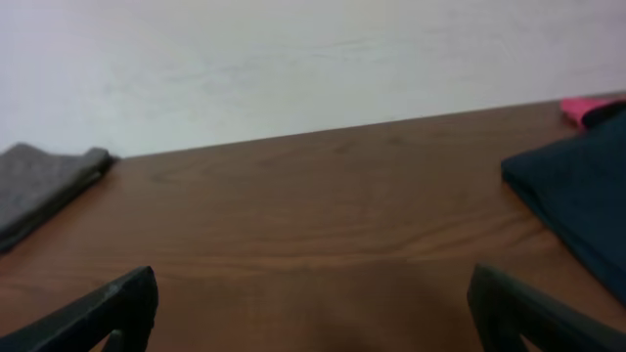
Prompt: From where this photo was taken, how far away is the spot at (334, 327)? A rough figure will do.
Response: 26 cm

Prompt: From this vantage point, how far off is the spot at (530, 223)? A rough figure will do.
Response: 33 cm

Prompt: Can you tell me which is farther away, the spot at (258, 215) or the spot at (276, 170)?
Response: the spot at (276, 170)

Prompt: What's the as-the-crow-flies distance from the spot at (477, 138) to the spot at (276, 170)? A rough figure will do.
Response: 32 cm

Prompt: Could you work out the distance between the spot at (530, 223) and the spot at (581, 307)? A rough figure will do.
Response: 10 cm

Prompt: Depth reading at the spot at (581, 307)? A rough figure will do.
Response: 24 cm

Prompt: The spot at (188, 127) is how far from the camera? A rough figure will do.
Response: 61 cm

Prompt: Is the spot at (477, 138) in excess of 100 cm from the lens?
Response: no

